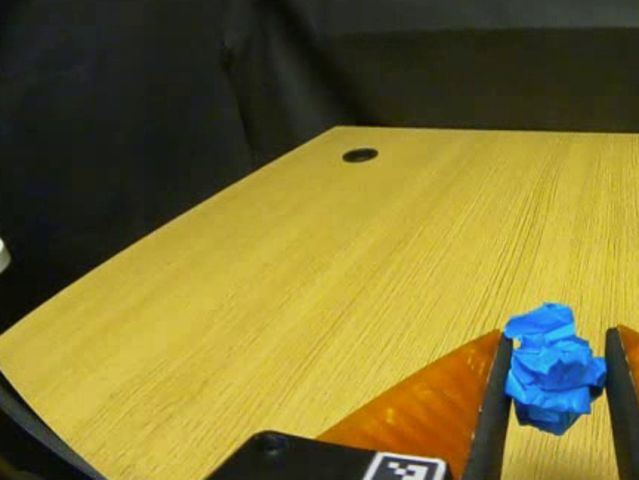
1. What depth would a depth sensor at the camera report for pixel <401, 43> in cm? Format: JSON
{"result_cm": 70.8}
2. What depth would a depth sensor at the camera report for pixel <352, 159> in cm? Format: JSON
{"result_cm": 65.9}
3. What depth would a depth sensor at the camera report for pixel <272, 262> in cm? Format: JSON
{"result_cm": 45.5}
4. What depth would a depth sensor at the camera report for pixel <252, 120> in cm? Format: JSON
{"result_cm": 96.0}
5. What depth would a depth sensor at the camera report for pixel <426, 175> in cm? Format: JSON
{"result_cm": 55.9}
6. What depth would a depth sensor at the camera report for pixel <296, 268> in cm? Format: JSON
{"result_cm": 43.7}
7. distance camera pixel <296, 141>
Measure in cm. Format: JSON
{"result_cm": 93.6}
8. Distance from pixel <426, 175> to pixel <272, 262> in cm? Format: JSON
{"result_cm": 23.4}
